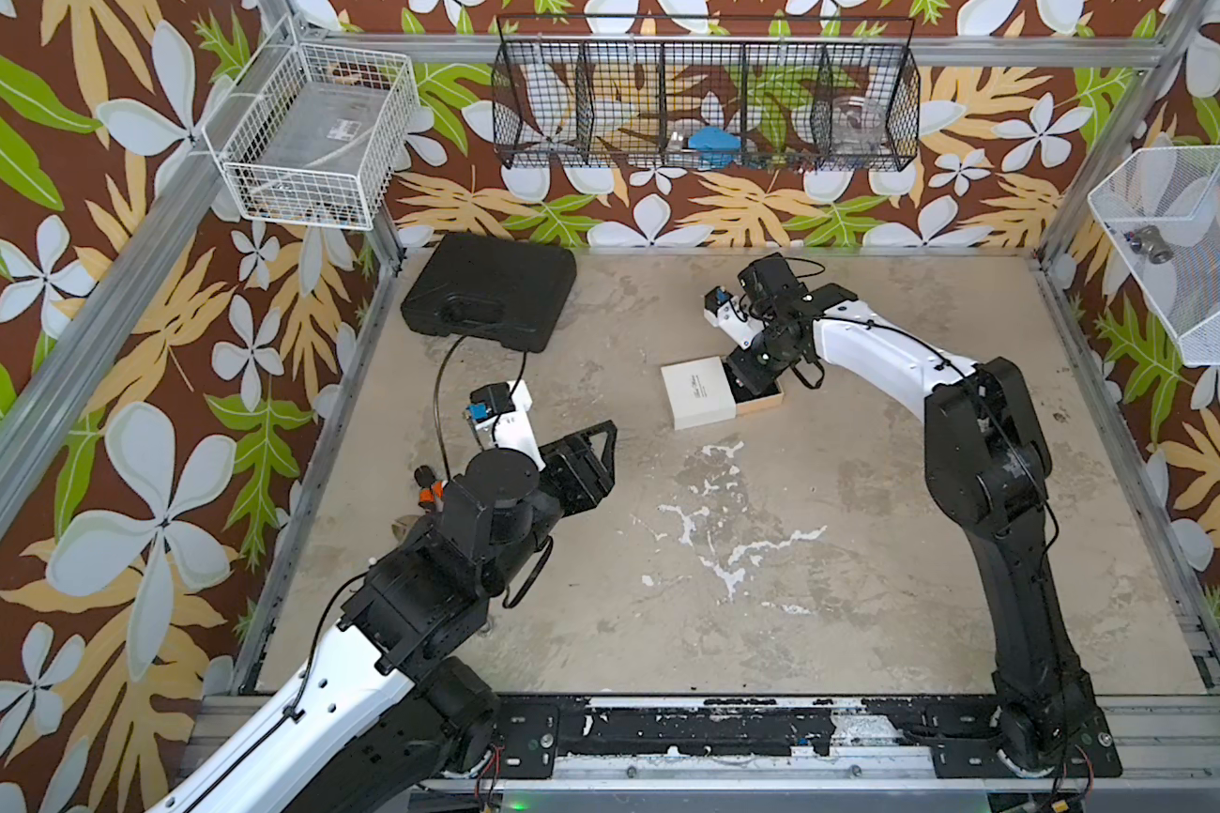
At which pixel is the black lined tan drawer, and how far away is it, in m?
(770, 395), 1.008 m
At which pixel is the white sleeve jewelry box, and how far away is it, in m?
(698, 391), 1.007 m
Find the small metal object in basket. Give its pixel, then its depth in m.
(1148, 240), 0.873 m
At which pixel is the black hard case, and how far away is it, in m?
(489, 286), 1.125 m
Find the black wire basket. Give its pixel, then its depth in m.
(620, 90), 0.996 m
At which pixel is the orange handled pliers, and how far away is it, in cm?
(428, 488), 93.3 cm
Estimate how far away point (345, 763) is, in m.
0.57
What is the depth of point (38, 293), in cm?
57.6
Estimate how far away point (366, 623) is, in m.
0.50
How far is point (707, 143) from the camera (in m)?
0.96
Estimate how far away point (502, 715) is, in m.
0.77
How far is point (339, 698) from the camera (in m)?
0.47
